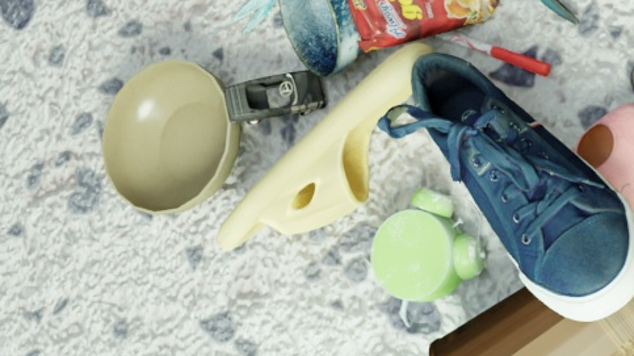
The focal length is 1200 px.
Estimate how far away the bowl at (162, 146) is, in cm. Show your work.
Edges: (171, 59), (171, 212)
Physical size across the view ≈ 15.1 cm
Apparent size = 212 - 59 = 153 px
Distance from the camera = focal length * physical size / apparent size = 1200 * 15.1 / 153 = 118.4 cm
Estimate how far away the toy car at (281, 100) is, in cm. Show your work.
Edges: (226, 105), (324, 88)
Physical size across the view ≈ 9.4 cm
Apparent size = sqrt((324 - 226)^2 + (105 - 88)^2) = 99 px
Distance from the camera = focal length * physical size / apparent size = 1200 * 9.4 / 99 = 113.9 cm
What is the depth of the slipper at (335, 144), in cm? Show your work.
Edges: (223, 250), (431, 48)
Physical size across the view ≈ 26.3 cm
Apparent size = sqrt((431 - 223)^2 + (250 - 48)^2) = 290 px
Distance from the camera = focal length * physical size / apparent size = 1200 * 26.3 / 290 = 108.8 cm
